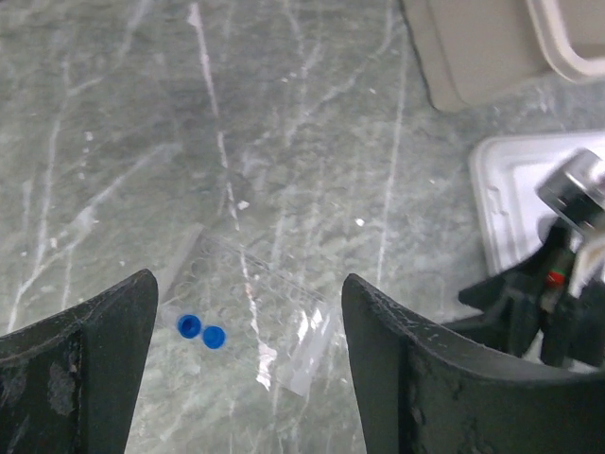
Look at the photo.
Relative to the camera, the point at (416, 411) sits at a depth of 0.08 meters.
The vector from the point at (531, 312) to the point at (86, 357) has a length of 0.26 meters.
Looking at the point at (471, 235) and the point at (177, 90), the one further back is the point at (471, 235).
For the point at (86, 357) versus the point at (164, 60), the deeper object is the point at (164, 60).
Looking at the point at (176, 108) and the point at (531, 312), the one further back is the point at (176, 108).
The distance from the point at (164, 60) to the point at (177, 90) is 0.03 meters.
